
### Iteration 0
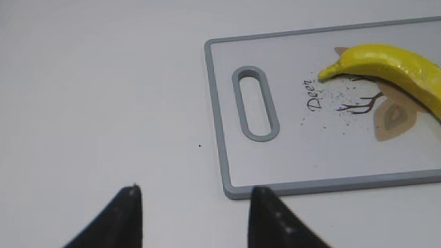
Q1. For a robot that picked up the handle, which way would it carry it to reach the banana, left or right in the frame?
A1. right

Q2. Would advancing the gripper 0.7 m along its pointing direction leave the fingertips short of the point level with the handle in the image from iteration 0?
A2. nope


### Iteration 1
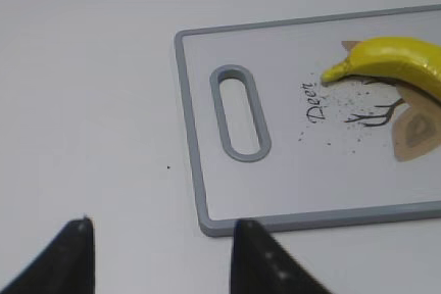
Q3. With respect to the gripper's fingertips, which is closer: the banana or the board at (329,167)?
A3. the board

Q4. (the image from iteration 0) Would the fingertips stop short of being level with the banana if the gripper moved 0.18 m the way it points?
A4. yep

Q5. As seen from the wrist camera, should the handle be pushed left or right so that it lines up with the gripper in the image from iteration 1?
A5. left

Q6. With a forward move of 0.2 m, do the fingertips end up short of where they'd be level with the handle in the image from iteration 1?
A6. yep

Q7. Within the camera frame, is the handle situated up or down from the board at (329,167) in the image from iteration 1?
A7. up

